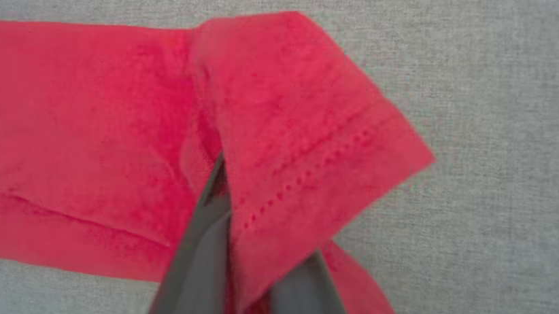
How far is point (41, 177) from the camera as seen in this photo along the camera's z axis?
0.17m

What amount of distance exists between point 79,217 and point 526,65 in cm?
22.8

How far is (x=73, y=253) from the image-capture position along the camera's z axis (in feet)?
0.58

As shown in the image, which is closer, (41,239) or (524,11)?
(524,11)

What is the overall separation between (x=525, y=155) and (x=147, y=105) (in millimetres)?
174

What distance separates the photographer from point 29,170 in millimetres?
172

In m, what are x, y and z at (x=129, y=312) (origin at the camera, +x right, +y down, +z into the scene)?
(-0.083, 0.087, 0.183)

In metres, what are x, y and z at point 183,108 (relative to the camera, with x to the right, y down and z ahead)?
(-0.048, -0.024, 0.162)

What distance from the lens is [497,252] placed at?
0.16 metres

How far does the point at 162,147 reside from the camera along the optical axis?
16.4 centimetres

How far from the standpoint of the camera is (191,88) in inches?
6.32

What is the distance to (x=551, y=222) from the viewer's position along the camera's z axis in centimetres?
15.6

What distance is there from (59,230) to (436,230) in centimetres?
19.2

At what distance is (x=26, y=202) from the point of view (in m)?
0.18

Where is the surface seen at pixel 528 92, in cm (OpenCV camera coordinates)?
(10.6, -2.8, 15.4)

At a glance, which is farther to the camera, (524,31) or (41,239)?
(41,239)

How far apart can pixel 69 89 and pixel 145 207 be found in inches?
3.13

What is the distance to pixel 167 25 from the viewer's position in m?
0.17

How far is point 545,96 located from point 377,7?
0.08 m

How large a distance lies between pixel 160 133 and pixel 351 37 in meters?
0.10
